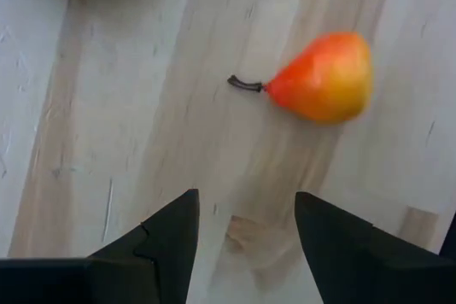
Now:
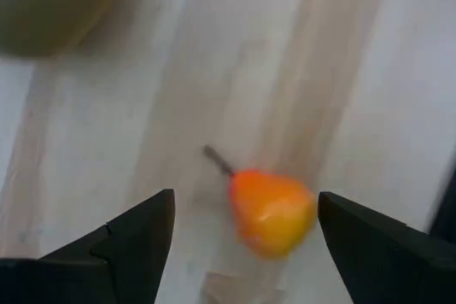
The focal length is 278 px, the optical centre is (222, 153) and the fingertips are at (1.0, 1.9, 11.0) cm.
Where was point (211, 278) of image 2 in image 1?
[236, 222]
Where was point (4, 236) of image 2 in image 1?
[40, 171]
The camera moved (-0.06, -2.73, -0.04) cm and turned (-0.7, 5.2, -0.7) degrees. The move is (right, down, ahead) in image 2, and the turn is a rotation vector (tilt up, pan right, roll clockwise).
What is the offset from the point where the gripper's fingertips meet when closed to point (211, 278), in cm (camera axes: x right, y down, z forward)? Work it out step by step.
In image 1: (236, 222)
Lens distortion: small
Corrected for the turn = (236, 222) rotated by (0.7, -5.2, 0.7) degrees = (210, 218)
Shift in y = 218 - 278 = -60 px
Pixels from centre = 218 - 153 = 65 px
Depth = (focal length * move down - pixels from centre * move ahead) / shift = (278 * (-2.73) - 65 * (-0.04)) / (-60) = (-758.94 - (-2.6)) / (-60) = -756.34 / (-60) = 12.6 cm
Right of the camera = (x - centre x) * depth / focal length = (211 - 222) * 12.6 / 278 = -0.5 cm
Down from the camera = (y - centre y) * depth / focal length = (278 - 153) * 12.6 / 278 = 5.7 cm
Offset = (right, down, depth) - fingertips = (-0.5, 5.7, 12.6) - (1.0, 1.9, 11.0) = (-1.5, 3.8, 1.6) cm
Between the fingers? no
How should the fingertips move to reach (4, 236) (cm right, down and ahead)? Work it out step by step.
In image 1: (40, 171)
Lens distortion: small
Corrected for the turn = (40, 171) rotated by (0.7, -5.2, 0.7) degrees = (2, 166)
Shift in y = 166 - 236 = -70 px
Pixels from centre = 166 - 153 = 13 px
Depth = (focal length * move down - pixels from centre * move ahead) / shift = (278 * (-2.73) - 13 * (-0.04)) / (-70) = (-758.94 - (-0.52)) / (-70) = -758.42 / (-70) = 10.8 cm
Right of the camera ≈ -8.6 cm
Down from the camera ≈ 3.3 cm
Offset = (right, down, depth) - fingertips = (-8.6, 3.3, 10.8) - (1.0, 1.9, 11.0) = (-9.6, 1.4, -0.2) cm
Between the fingers? no
